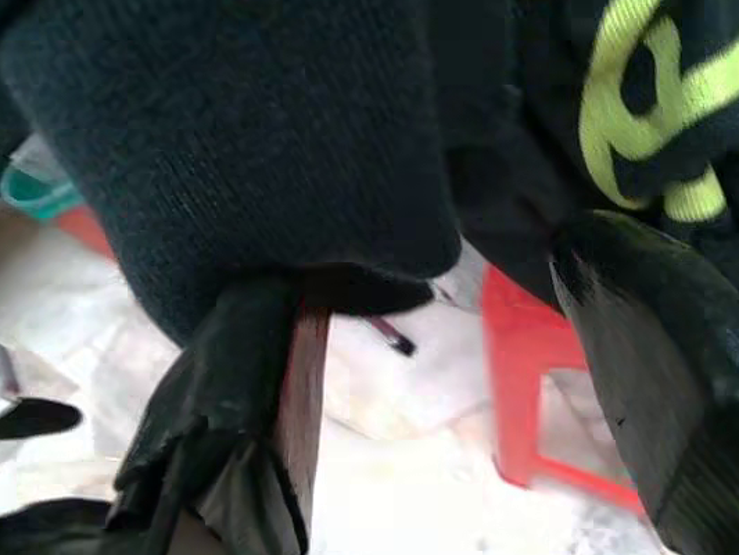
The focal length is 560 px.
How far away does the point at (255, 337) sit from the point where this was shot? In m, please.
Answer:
0.067
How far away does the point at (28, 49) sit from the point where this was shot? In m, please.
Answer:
0.069
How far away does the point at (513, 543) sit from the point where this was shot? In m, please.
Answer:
0.672
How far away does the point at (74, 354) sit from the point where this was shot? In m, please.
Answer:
0.948
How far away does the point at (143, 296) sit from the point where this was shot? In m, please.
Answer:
0.085
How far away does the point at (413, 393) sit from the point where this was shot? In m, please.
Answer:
0.832
